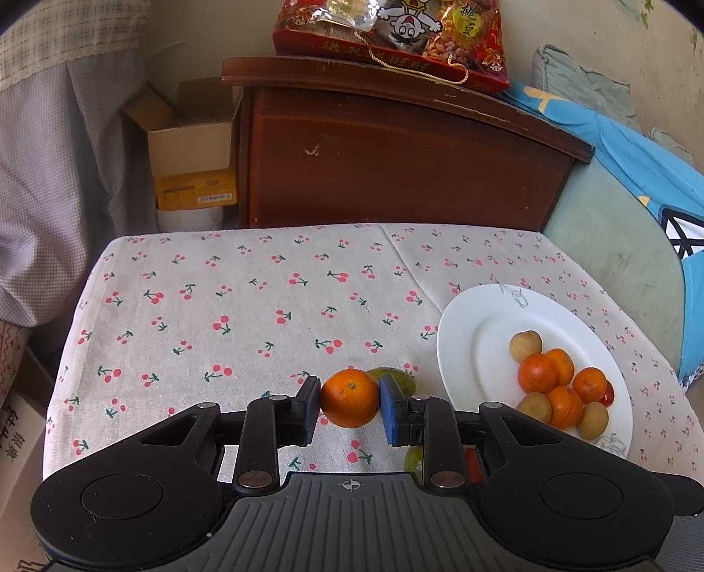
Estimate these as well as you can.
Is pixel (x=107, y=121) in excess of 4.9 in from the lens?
Yes.
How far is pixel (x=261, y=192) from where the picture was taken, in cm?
33.0 cm.
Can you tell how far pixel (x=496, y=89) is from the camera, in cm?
45.4 cm.
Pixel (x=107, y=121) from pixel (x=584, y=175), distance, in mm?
670 mm.
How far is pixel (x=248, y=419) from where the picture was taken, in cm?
8.5 cm.
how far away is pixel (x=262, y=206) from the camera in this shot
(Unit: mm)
340 mm.
